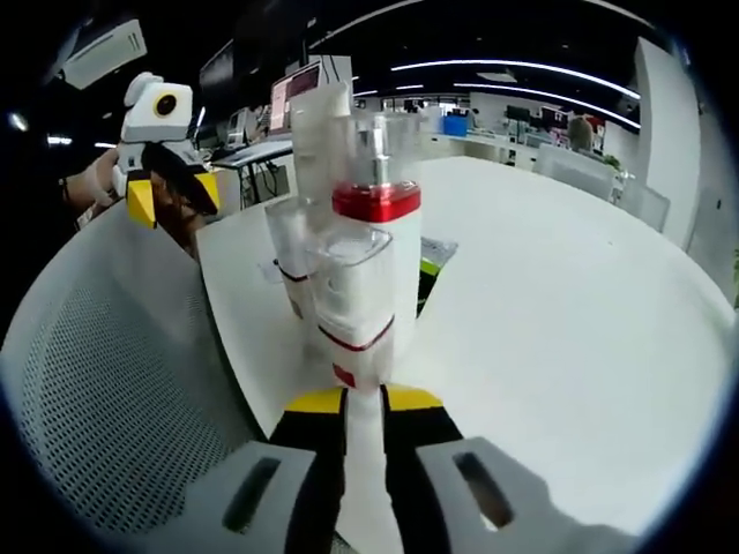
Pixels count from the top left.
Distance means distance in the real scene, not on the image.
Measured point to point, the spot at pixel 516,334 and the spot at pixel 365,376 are 15.8 cm apart.
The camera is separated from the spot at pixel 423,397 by 9.2 cm.
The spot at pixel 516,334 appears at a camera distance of 18.4 cm.
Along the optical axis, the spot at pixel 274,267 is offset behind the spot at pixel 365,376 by 20.0 cm.
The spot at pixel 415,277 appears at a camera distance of 13.5 cm.
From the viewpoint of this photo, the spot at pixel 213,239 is 41.0 cm away.
